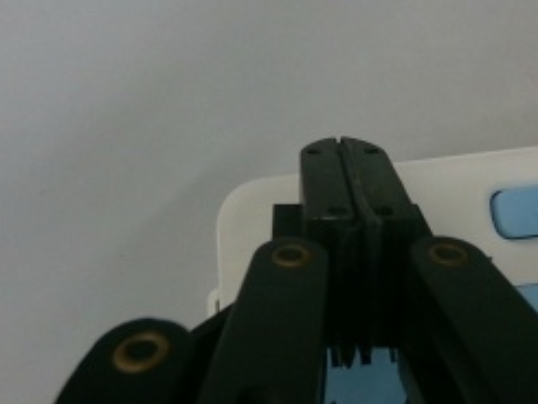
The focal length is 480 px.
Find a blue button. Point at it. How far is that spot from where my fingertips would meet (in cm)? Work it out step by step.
Where the fingertips would meet: pixel (341, 176), depth: about 11.4 cm
Blue button: pixel (534, 211), depth: about 11.1 cm
Forward = object depth - fingertip depth = 11.1 - 11.4 = -0.3 cm
Right of the fingertips: about 4.5 cm
Down from the fingertips: about 0.8 cm
Straight-line distance = sqrt(forward^2 + right^2 + down^2) = sqrt((-0.3)^2 + 4.5^2 + 0.8^2) = 4.6 cm
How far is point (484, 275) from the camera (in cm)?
6.7
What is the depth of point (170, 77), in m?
0.164
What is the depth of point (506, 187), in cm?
11.5
